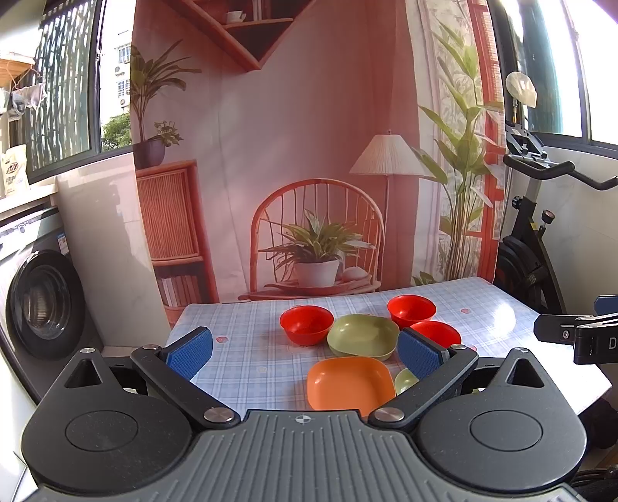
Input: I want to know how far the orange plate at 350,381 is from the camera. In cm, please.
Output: About 49.5 centimetres.
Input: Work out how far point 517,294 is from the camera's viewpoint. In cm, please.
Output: Maybe 91.8 centimetres.
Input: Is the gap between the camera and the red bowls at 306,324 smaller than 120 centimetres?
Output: yes
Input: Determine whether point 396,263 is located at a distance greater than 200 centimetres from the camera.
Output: no
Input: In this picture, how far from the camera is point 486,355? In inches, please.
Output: Depth: 20.0 inches.
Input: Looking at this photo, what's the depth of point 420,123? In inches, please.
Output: About 29.8 inches.
